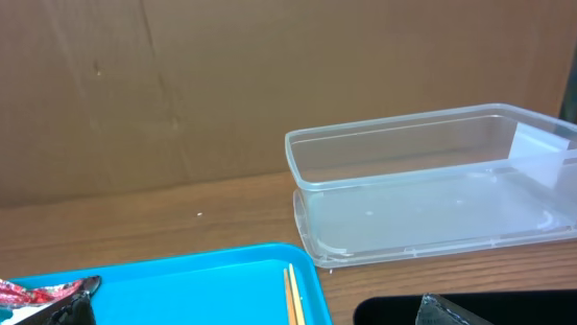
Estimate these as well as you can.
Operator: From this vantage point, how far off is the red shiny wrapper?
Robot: approximately 36.8 cm
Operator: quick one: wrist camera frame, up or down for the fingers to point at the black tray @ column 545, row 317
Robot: down
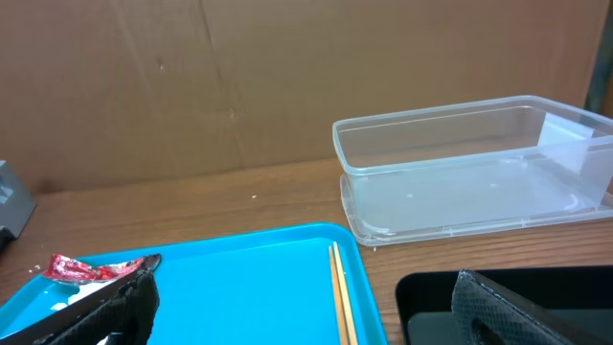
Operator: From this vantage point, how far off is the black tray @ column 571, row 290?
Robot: approximately 25.6 cm
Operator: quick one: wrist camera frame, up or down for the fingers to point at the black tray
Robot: down
